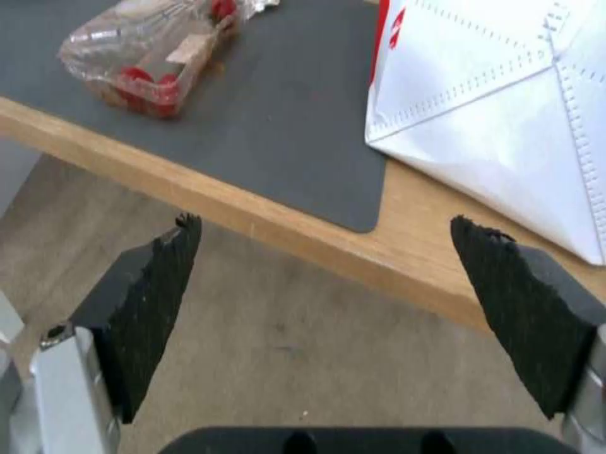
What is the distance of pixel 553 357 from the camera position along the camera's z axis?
7.8 centimetres

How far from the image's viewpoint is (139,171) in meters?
0.25

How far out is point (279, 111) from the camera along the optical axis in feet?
1.00

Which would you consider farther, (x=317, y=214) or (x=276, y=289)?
(x=276, y=289)

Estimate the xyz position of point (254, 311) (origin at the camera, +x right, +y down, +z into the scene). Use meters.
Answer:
(-0.169, 0.215, 1.046)

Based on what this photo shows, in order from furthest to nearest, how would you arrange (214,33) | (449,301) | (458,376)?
(458,376) > (214,33) > (449,301)

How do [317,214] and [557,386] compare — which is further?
[317,214]

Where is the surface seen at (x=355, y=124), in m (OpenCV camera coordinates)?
(0.053, -0.079, 0.309)

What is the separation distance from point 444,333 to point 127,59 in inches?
44.65

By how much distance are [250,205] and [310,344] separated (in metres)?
0.83

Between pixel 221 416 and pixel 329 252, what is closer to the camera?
pixel 329 252

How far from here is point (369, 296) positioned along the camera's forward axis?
114.0cm

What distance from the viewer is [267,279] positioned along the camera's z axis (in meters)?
1.12

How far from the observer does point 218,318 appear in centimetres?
101.9

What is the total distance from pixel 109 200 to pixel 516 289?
4.578ft

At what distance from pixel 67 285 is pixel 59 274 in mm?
49

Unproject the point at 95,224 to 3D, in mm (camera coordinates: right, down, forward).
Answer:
(-784, -12, 1140)

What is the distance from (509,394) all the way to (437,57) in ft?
3.69

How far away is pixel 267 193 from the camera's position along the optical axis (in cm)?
24.4

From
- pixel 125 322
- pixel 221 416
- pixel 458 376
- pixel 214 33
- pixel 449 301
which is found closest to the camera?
pixel 125 322

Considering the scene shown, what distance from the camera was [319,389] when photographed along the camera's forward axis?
939 mm

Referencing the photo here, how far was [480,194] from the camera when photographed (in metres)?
0.25

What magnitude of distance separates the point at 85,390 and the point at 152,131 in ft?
0.80
